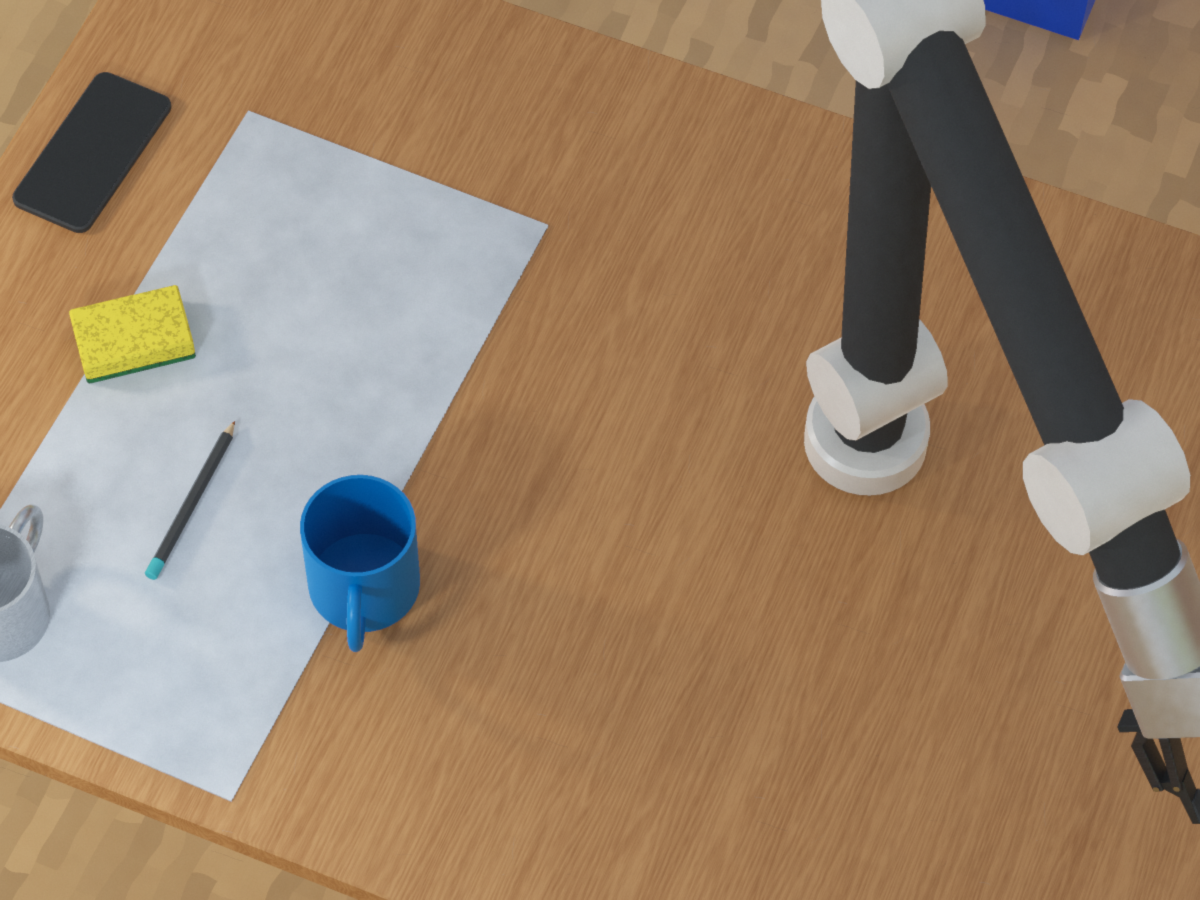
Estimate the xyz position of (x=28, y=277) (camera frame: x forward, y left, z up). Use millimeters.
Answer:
(2568, 458, 138)

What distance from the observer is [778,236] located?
8.519 feet

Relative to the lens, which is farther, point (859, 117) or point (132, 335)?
point (132, 335)

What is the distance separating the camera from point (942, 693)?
239.4cm

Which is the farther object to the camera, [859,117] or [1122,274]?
[1122,274]

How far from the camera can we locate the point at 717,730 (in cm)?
237.6

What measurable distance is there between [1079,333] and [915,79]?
19.3cm

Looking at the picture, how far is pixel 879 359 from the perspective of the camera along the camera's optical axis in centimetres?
234.6

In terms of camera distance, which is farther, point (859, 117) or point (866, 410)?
point (866, 410)

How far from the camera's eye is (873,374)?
2.362 m

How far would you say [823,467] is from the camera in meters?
2.467

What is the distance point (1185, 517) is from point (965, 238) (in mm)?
509

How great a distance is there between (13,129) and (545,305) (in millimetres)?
1298

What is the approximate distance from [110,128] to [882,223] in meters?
0.737

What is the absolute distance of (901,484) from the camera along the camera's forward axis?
2474 millimetres

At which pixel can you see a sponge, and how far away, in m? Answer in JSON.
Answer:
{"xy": [132, 334], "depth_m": 2.510}

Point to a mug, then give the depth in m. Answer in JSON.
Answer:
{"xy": [21, 586], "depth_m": 2.422}

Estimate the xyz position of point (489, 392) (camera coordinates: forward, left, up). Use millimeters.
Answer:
(2520, 87, 45)

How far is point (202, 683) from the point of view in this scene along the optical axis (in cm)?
238.8
